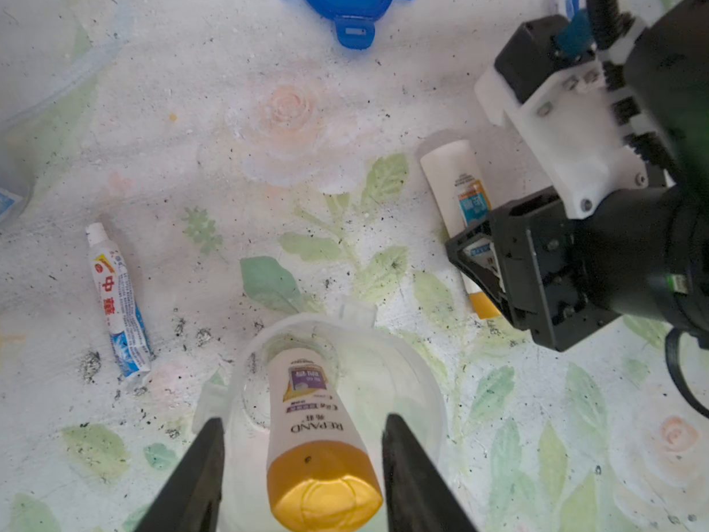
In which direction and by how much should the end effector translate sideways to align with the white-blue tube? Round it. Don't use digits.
Left: twelve centimetres.
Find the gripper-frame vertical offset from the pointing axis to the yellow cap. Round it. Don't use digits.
Down: five centimetres.
